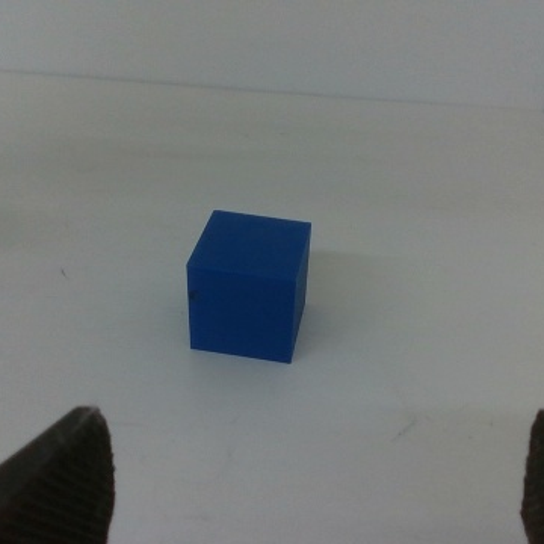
Measured from the fingertips, the blue cube near (245, 284) is 18.5 cm away.
